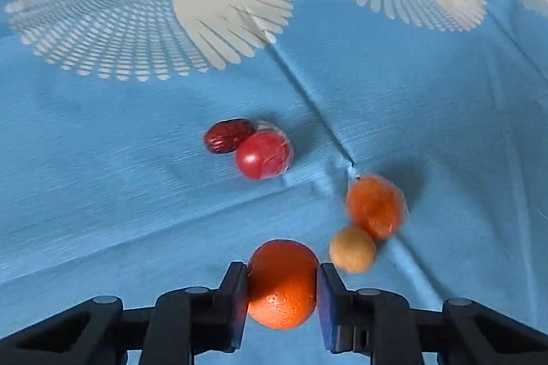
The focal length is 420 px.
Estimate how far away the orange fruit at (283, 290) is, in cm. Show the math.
True size ≈ 3.1 cm
Endpoints: (283, 239), (283, 328)
Size in the image = 328 − 239 = 89 px
Distance from the camera = focal length × true size / size in the image = 420 × 3.1 / 89 = 14.6 cm
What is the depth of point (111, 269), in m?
0.21
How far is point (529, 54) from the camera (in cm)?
43.0
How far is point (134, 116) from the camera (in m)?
0.27
